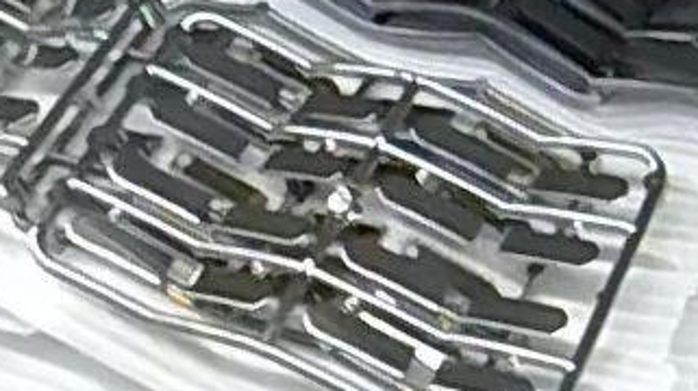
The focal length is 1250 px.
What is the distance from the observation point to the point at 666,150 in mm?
329

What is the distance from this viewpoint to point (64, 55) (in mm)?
401

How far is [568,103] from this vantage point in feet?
1.164

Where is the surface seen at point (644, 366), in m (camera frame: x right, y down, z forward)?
(0.072, 0.042, 0.298)

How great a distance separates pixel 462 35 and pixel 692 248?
0.328 ft

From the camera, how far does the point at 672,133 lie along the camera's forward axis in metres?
0.331

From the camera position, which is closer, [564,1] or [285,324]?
[285,324]

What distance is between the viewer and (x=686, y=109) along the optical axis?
0.333m

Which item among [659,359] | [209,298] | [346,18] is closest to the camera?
[659,359]

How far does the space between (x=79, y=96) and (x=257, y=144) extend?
57 mm

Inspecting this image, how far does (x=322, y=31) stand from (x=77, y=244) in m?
0.096

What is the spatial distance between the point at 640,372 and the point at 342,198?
0.089m

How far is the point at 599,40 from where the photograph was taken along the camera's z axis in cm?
35.9

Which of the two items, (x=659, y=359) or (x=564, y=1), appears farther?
(x=564, y=1)

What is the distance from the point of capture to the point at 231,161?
0.359m

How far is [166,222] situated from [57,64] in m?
0.083

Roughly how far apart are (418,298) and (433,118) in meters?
0.057

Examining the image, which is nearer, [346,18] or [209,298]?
[209,298]

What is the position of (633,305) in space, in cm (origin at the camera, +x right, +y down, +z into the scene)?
(7.2, 2.8, 31.0)

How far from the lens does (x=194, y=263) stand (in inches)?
13.54

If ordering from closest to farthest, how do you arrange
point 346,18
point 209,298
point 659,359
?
point 659,359, point 209,298, point 346,18

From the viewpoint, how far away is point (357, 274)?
32.3cm

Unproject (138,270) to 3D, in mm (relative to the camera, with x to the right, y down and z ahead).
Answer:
(-56, 20, 344)
